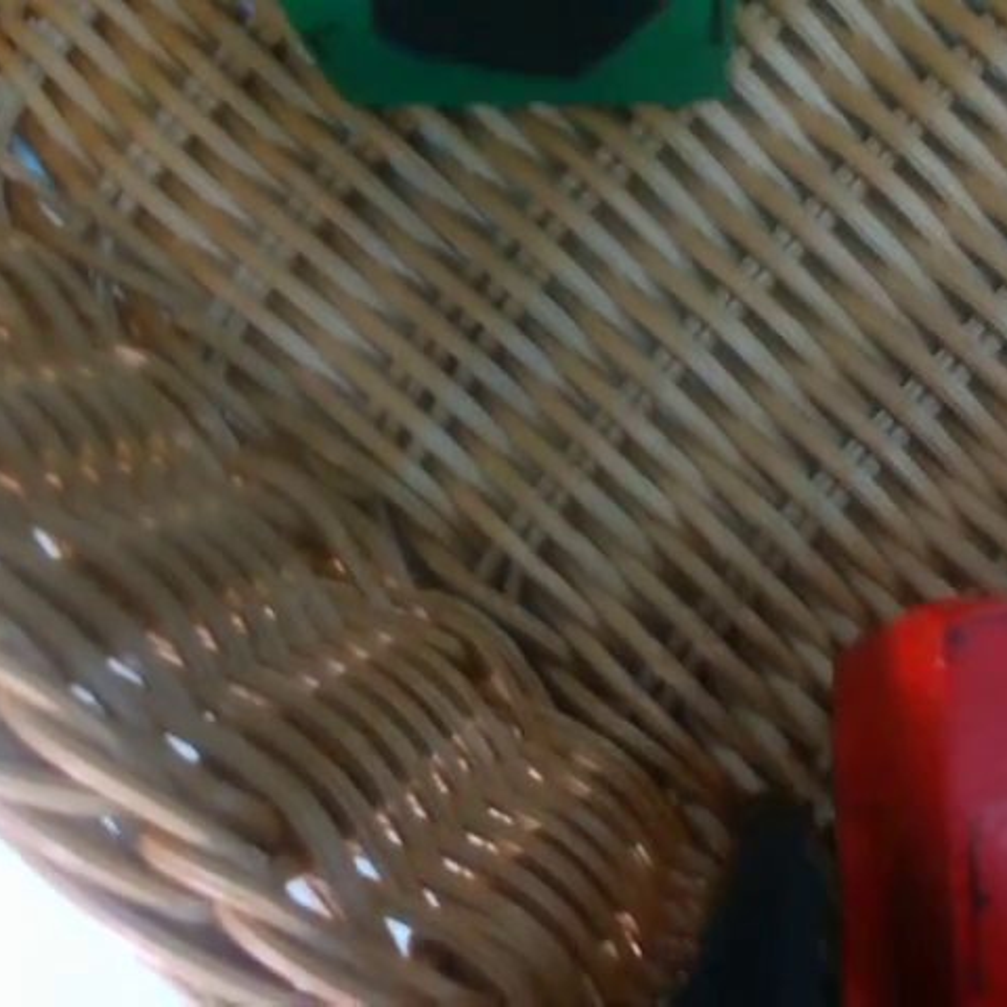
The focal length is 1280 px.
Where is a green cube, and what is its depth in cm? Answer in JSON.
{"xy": [512, 55], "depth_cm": 12.6}
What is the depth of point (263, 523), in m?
0.151
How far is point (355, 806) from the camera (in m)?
0.123
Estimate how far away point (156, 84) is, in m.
0.169
